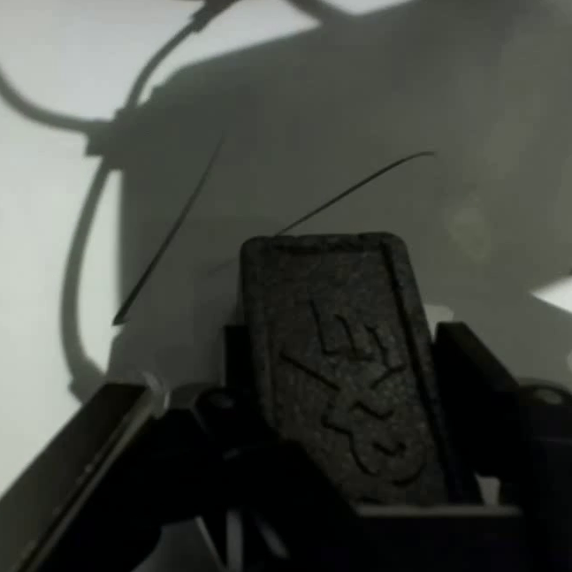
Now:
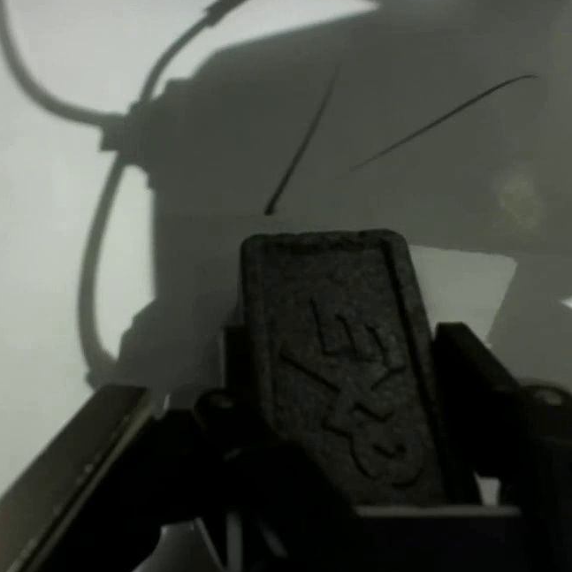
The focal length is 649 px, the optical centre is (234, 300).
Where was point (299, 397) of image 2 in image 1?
moved
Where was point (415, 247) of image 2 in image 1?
hidden
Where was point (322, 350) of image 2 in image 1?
moved
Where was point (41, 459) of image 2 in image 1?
on the gripper
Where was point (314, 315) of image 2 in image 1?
moved
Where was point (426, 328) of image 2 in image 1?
on the gripper
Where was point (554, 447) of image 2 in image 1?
on the gripper
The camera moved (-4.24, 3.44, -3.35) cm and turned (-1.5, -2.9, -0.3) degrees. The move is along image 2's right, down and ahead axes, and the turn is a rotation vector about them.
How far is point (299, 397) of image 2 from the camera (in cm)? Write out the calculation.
Match in image 1: it moved, so can't triangulate
Depth by eye ≈ 15.3 cm
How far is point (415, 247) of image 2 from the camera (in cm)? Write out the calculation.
Match in image 1: hidden, so can't triangulate
Depth by eye ≈ 25.2 cm
